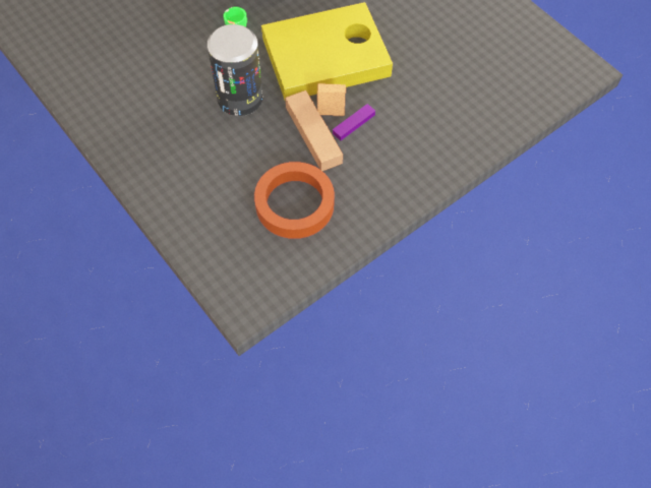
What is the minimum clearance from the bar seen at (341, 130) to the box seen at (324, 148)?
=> 1 cm
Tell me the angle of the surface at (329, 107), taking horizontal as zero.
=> 90°
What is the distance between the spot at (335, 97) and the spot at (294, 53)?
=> 11 cm
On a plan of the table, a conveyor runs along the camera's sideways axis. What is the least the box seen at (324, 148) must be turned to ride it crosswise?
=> 25°
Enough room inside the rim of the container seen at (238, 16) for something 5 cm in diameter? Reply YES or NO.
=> NO
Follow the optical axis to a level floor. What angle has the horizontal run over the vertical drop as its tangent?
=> 29°
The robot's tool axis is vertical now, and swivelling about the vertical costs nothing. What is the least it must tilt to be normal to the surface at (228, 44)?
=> 0°
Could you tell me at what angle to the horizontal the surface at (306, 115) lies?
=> 0°
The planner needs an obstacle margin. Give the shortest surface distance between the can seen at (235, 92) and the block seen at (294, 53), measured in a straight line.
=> 3 cm
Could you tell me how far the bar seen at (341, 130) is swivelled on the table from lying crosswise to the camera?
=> 42°
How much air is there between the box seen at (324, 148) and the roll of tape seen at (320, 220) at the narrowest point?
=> 1 cm
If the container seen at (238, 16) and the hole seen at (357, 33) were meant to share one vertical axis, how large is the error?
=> 19 cm
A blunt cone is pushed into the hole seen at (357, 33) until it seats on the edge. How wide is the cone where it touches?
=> 4 cm
